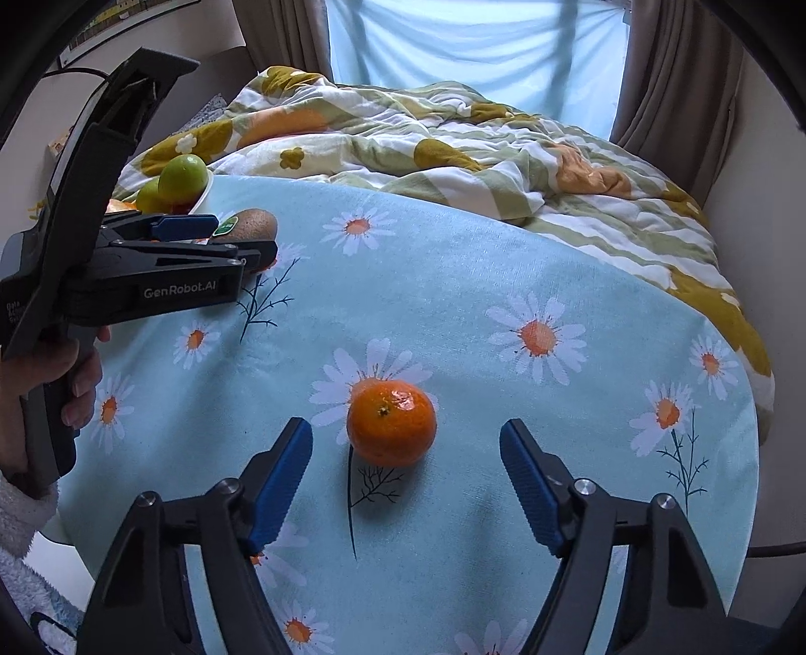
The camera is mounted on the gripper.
1. Depth-wise, which is further back, the mandarin or the bench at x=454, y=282?
1) the mandarin
2) the bench
2
2. Tell me how wide the mandarin is.
1) 6.6 centimeters
2) 3.6 centimeters
2
